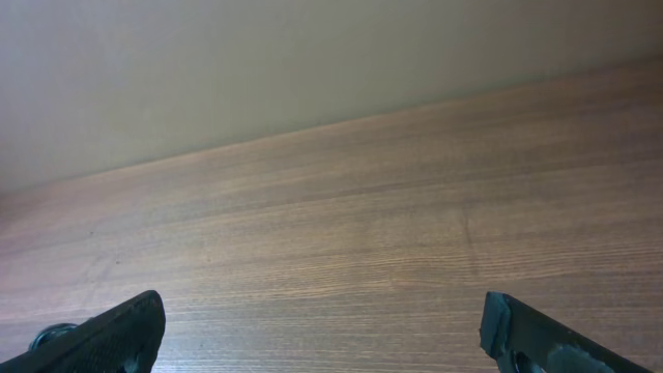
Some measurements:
Query: How far does the point at (373, 254) lie from the point of view of this shot?
Result: Maybe 33.8 cm.
Query: Tell me if the plain wall at (259, 63) is nearer to the camera than 24 cm.
Result: no
Query: Quick one: depth of the point at (510, 30)?
Result: Depth: 52.2 cm.
Query: If I'm looking through this camera, how far away is the point at (260, 125)?
Result: The depth is 65.4 cm.
Query: If I'm looking through this camera, how far away is the point at (119, 105)?
Result: That's 65.3 cm.
